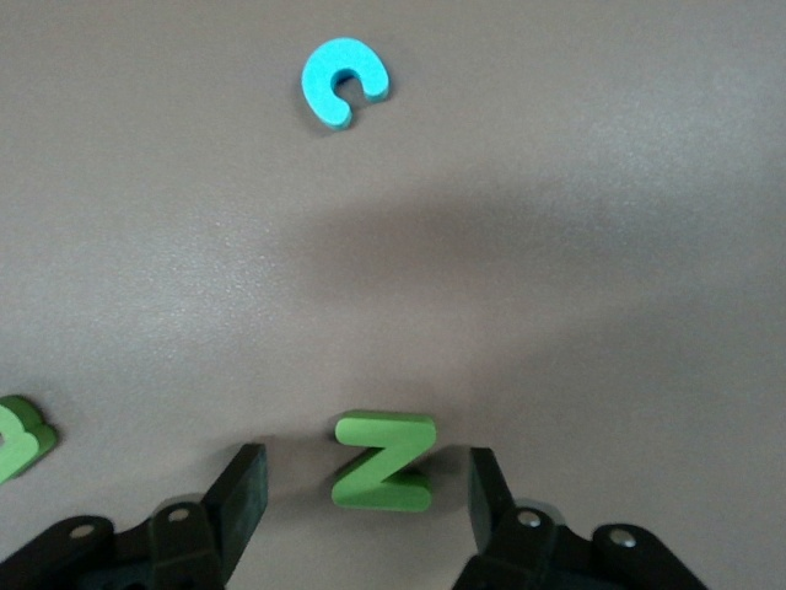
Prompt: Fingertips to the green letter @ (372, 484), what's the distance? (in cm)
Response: 1.4 cm

